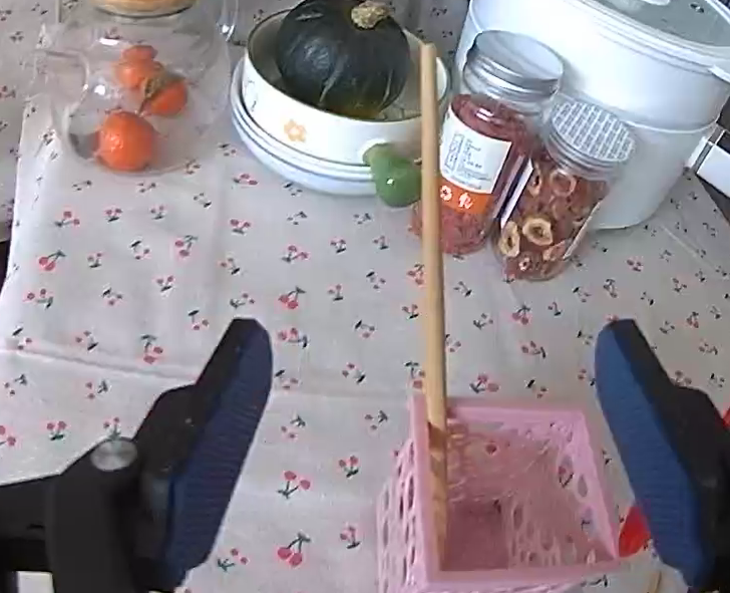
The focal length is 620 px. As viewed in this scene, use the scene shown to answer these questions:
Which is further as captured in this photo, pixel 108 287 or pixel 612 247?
pixel 612 247

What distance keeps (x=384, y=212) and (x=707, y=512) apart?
1.265ft

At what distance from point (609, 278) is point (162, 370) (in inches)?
12.69

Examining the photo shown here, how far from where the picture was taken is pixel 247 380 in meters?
0.11

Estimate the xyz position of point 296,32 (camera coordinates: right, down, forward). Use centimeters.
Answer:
(-4.9, -17.6, 38.9)

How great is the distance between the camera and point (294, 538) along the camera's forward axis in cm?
28.4

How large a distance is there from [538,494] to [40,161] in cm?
40.3

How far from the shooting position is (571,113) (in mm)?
357

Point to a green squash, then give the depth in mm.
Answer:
[338, 104], 401 mm

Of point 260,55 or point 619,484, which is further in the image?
point 260,55

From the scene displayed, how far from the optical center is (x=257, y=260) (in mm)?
385

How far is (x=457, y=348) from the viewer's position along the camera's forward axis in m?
0.38

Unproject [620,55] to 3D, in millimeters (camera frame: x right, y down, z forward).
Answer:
(159, -147, 339)

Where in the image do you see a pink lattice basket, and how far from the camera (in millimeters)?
(504, 577), 192 millimeters

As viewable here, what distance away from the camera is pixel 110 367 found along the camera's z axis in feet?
1.03

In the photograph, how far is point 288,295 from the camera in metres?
0.37

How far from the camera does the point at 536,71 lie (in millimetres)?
327

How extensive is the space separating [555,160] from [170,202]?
0.25 m

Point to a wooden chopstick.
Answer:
(428, 246)

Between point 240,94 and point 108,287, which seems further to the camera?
point 240,94
